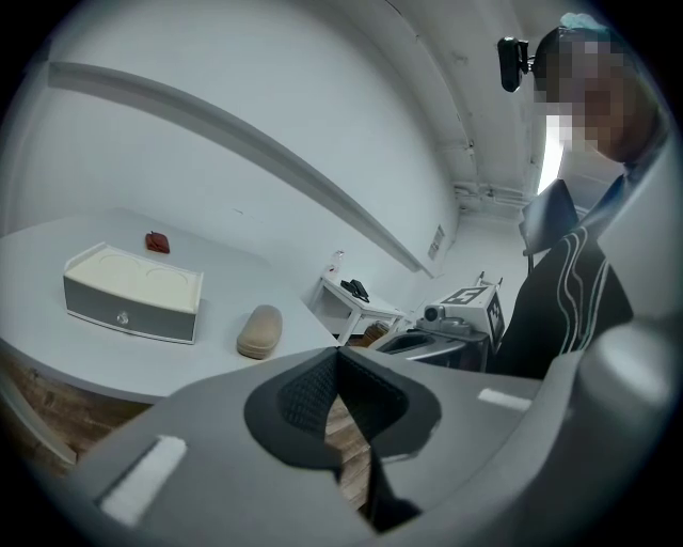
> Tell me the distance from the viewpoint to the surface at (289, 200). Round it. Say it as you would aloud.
One hundred three centimetres
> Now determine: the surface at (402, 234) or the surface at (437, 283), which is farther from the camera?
The surface at (437, 283)
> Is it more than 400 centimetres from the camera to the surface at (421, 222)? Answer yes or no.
No
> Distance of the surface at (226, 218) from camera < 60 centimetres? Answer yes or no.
No
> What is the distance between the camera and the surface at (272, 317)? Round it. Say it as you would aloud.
Thirty-three centimetres
